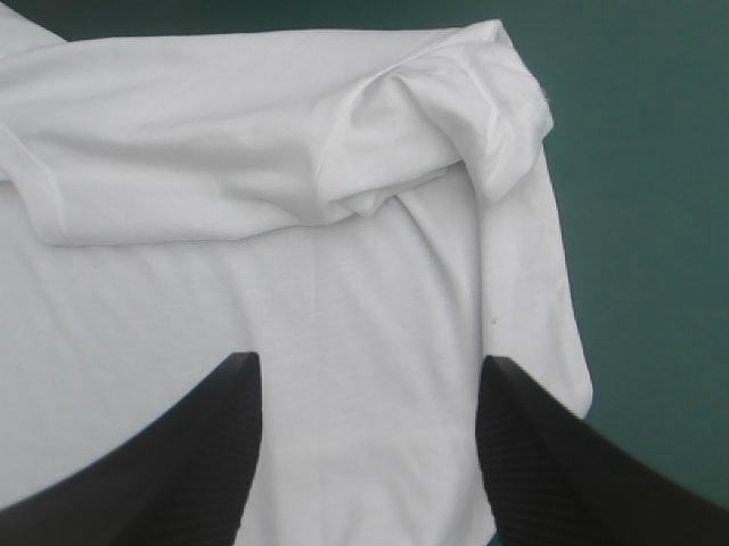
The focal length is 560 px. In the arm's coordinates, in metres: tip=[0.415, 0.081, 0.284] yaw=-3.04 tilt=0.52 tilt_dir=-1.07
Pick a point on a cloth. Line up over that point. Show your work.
Cloth: pixel (325, 201)
Going straight down, the gripper lands at: (438, 343)
Error right in the image ≈ -0.059 m
Error up in the image ≈ 0.075 m
Image right, in the arm's axes = (cos(yaw), sin(yaw)) = (cos(-3.04), sin(-3.04)) = (-0.995, -0.101)
Image up, in the arm's axes = (-sin(yaw), cos(yaw)) = (0.101, -0.995)
Move = error right × image right + error up × image up = -0.059 × (-0.995, -0.101) + 0.075 × (0.101, -0.995) = (0.066, -0.069) m
New position = tip + move = (0.415, 0.081) + (0.066, -0.069) = (0.481, 0.012) m
Length of the move = √(0.066² + (-0.069)²) = 0.095 m
Lined up before the move (within 0.02 m)? 0.095 ≥ 0.02, so no
